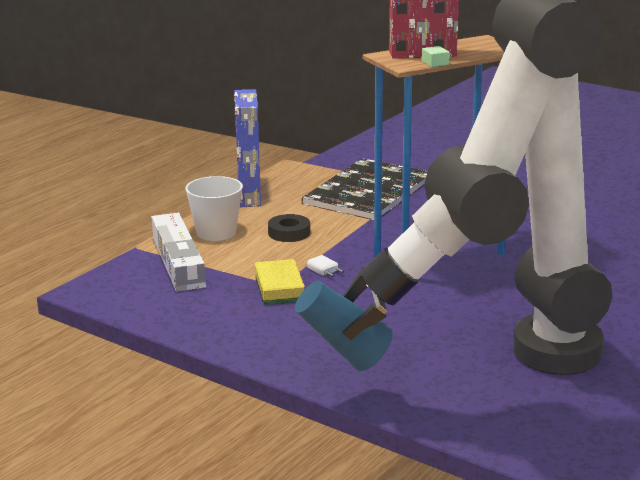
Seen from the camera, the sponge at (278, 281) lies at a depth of 1.74 m.
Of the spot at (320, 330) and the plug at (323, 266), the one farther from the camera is the plug at (323, 266).
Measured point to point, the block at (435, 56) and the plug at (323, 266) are 0.36 m apart.
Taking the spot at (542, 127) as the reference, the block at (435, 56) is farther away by 0.25 m.
